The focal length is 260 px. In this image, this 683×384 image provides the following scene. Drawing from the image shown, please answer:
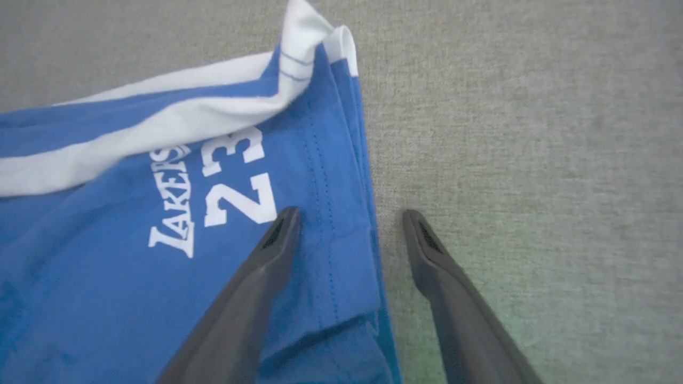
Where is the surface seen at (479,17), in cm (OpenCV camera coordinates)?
(6.0, -7.5, 11.1)

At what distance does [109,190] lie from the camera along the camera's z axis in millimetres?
116

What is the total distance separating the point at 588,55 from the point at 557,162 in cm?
4.7

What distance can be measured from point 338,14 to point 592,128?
11.7cm

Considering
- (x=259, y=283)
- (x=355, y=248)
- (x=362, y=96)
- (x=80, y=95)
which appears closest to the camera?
(x=259, y=283)

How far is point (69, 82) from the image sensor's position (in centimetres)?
16.3

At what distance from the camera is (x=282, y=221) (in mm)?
98

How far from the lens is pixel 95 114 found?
0.127 meters

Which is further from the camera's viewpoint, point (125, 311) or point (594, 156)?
point (125, 311)

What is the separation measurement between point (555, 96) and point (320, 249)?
0.347 ft

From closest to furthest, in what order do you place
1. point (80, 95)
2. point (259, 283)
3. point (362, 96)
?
point (259, 283) → point (362, 96) → point (80, 95)

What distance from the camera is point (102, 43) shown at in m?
0.164

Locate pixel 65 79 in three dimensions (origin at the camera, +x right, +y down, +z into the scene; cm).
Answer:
(-18.2, -7.4, 16.5)

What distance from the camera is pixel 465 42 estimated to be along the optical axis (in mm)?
110

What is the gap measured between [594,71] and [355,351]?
0.136 meters

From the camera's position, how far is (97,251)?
12.0cm

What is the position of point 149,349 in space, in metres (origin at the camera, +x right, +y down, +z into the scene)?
(-0.080, 0.066, 0.107)

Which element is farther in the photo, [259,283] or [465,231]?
[465,231]

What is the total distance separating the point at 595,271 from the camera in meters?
0.084

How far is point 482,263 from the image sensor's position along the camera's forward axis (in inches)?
3.63

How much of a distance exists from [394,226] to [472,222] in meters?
0.028

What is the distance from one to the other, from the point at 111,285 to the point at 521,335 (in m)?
0.168

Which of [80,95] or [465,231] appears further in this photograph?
[80,95]
